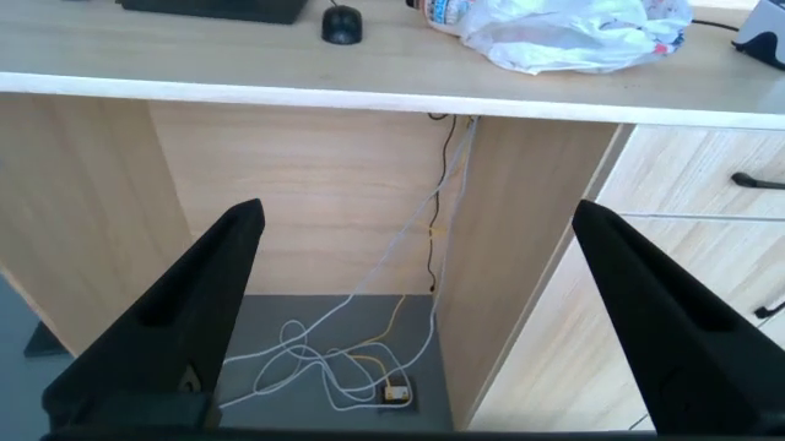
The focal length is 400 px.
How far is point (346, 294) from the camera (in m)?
1.307
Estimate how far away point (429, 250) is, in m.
1.194
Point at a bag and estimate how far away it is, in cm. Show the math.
Position in the image: (537, 36)
Opposite edges: (460, 37), (682, 37)
Size in pixels = 682 - 460 = 222 px
True size ~ 23.5 cm
Depth = focal length * true size / size in pixels = 400 * 23.5 / 222 = 42.3 cm
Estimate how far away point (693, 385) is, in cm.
7.9
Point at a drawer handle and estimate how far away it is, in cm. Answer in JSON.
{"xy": [745, 181], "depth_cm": 47.6}
